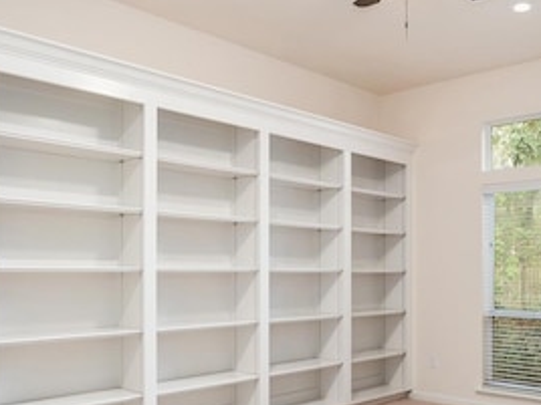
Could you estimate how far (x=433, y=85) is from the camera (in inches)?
224

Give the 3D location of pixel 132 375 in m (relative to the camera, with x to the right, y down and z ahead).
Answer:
(-0.84, 1.11, 4.00)

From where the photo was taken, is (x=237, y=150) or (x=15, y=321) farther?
(x=237, y=150)

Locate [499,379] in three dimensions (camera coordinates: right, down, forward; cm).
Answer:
(199, 154, 492)

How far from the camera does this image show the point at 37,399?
12.6 ft

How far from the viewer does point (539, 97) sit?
15.8 feet

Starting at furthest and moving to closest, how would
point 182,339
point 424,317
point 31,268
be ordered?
1. point 424,317
2. point 182,339
3. point 31,268

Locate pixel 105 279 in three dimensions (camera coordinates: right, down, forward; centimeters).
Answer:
(-101, 51, 416)

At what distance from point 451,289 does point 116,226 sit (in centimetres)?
290

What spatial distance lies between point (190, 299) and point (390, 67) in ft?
8.53

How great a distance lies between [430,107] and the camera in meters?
5.69

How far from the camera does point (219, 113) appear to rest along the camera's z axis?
4417mm

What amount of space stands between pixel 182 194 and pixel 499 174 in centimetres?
262

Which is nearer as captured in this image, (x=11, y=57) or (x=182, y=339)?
(x=11, y=57)

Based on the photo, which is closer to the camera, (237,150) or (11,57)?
(11,57)

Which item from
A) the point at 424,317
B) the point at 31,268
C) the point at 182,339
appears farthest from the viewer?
the point at 424,317

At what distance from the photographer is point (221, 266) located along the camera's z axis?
4398 millimetres

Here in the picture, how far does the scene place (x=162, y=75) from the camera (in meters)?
4.11

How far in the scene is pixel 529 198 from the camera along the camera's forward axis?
192 inches

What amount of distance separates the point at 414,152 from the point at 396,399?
7.79 feet

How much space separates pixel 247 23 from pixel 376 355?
295cm

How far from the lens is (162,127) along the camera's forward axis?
458 centimetres

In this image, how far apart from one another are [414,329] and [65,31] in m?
3.71
